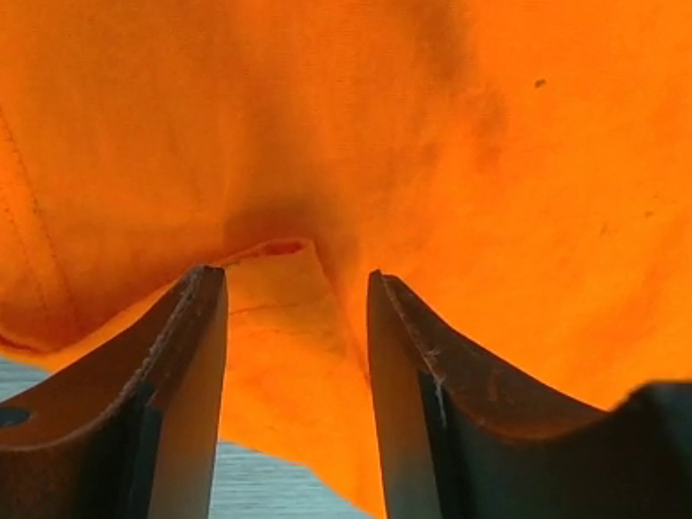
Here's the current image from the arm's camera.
Can you tell how far the orange cloth seen at (271, 323) is from the camera?
[A] 33 cm [B] 17 cm
B
Camera distance of point (357, 50)?
[A] 7 cm [B] 30 cm [C] 14 cm [D] 61 cm
C
I'd like the distance from the camera to point (566, 189).
[A] 16 cm [B] 11 cm [C] 24 cm [D] 8 cm
A
How far is point (387, 88) from where the picture was taken?
[A] 26 cm [B] 9 cm [C] 15 cm
C
How far off is point (52, 141) from whoever took this picture?
[A] 15 cm [B] 27 cm [C] 49 cm
A
